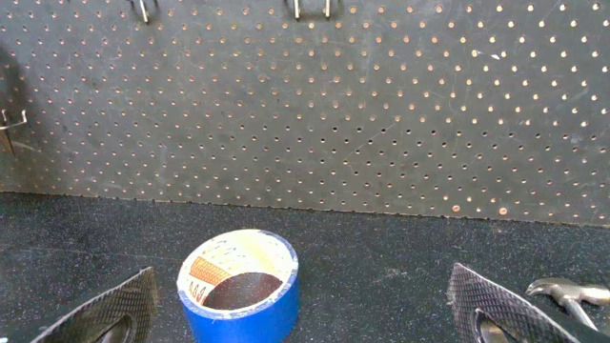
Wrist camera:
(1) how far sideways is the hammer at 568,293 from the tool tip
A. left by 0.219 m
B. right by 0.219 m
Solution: B. right by 0.219 m
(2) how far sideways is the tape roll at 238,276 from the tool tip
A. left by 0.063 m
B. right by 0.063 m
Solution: A. left by 0.063 m
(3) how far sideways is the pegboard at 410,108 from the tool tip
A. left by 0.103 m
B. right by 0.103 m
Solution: B. right by 0.103 m
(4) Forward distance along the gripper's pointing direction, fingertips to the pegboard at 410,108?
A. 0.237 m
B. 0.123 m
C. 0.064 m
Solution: A. 0.237 m
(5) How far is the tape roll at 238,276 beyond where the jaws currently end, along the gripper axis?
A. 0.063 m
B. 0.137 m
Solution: B. 0.137 m
